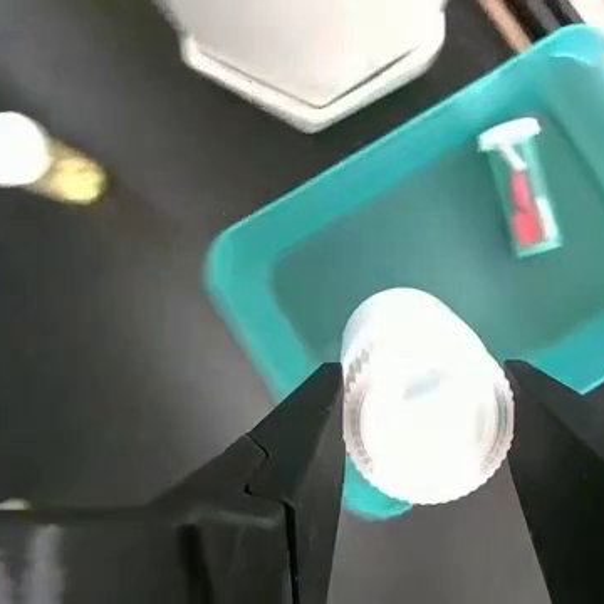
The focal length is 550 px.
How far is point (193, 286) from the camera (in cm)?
26.6
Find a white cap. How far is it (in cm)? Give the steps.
Pixel: (7, 158)
Opposite edges: (5, 113), (5, 187)
Span in the image = 187 - 113 = 74 px
Physical span ≈ 2.8 cm
Depth = focal length · physical span / span in the image = 550 · 2.8 / 74 = 20.8 cm
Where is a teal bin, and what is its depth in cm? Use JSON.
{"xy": [391, 223], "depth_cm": 26.8}
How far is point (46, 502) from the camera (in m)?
0.26
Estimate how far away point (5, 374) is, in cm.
26.2
